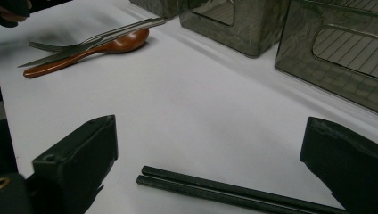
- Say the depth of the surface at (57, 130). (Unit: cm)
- Approximately 20.1 cm.
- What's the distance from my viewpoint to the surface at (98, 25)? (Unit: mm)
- Approximately 361 mm.
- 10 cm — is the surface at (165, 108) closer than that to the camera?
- No.
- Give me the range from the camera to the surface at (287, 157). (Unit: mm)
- Approximately 146 mm.
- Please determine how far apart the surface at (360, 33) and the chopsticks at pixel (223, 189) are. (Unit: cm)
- Approximately 15.5 cm.
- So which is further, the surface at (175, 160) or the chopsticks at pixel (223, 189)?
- The surface at (175, 160).
